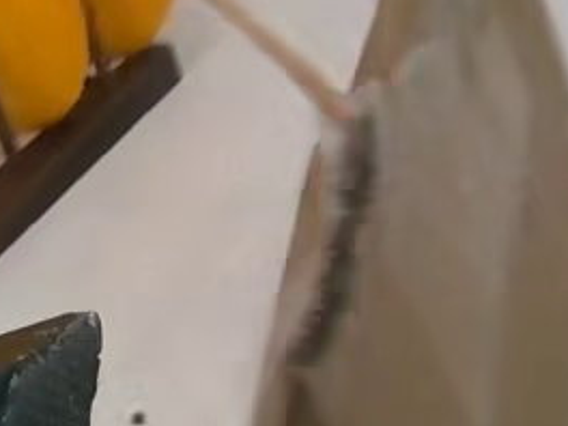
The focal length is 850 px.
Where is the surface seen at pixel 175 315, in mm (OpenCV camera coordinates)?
(-40, 38, 310)

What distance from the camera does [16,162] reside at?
384mm

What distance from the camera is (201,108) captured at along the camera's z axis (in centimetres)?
43.4

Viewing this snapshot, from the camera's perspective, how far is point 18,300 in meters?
0.336

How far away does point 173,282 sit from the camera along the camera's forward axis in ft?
1.069

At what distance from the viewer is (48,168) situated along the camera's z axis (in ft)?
1.254

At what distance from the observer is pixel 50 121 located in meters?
0.395

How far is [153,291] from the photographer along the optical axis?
0.324 meters

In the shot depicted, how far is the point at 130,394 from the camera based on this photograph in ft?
0.924

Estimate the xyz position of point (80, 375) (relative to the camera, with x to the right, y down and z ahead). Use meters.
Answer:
(-0.024, 0.019, 0.097)

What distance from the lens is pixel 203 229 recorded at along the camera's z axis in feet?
1.151
